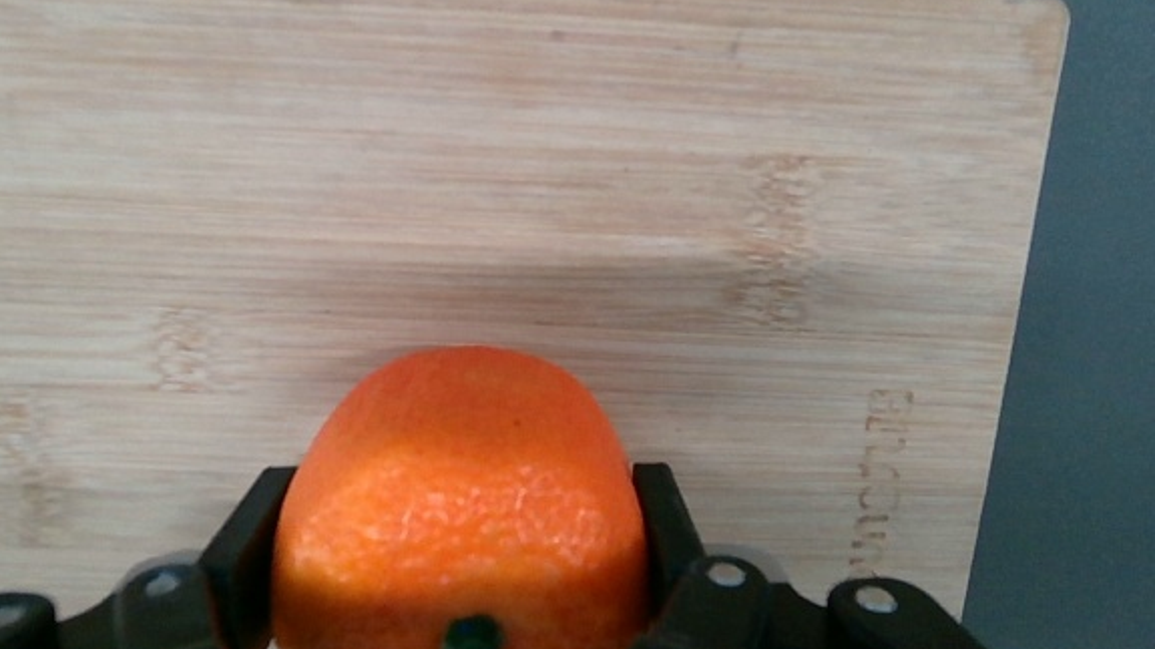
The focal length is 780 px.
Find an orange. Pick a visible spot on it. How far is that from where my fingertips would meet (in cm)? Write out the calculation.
Where the fingertips would meet: pixel (469, 531), depth ~ 16.4 cm
Orange: pixel (460, 565), depth ~ 11.3 cm
Ahead = object depth - fingertip depth = 11.3 - 16.4 = -5.1 cm
Right of the fingertips ~ 0.2 cm
Down from the fingertips ~ -1.5 cm
Total distance = sqrt(ahead**2 + right**2 + down**2) = sqrt((-5.1)**2 + 0.2**2 + (-1.5)**2) = 5.3 cm
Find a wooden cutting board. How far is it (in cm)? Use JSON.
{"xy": [187, 179], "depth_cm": 15.6}
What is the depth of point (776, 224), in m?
0.162
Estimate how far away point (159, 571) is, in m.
0.114
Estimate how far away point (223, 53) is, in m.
0.152
